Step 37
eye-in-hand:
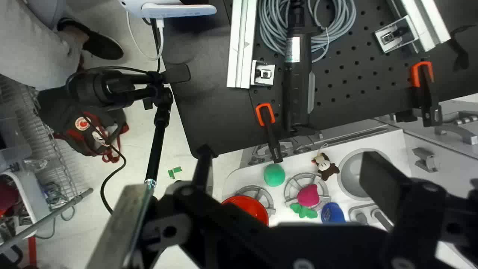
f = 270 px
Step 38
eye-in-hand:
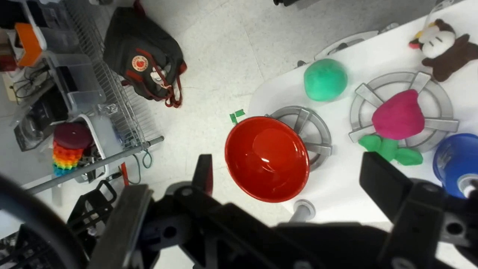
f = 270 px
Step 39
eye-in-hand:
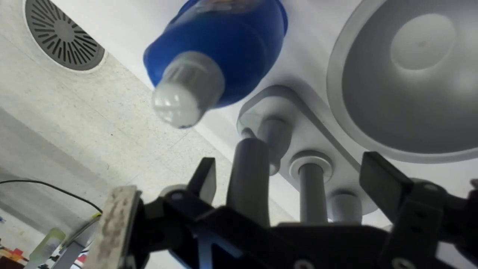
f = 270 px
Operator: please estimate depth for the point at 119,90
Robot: Depth: 92.7 cm.
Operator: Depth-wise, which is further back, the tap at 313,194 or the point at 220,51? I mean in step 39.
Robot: The farther one is the tap at 313,194.
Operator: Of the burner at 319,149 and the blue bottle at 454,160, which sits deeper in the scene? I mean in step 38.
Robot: The more distant is the burner.
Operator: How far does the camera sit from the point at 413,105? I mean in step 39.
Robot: 23.2 cm from the camera.
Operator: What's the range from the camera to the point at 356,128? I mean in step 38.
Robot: About 47.9 cm.
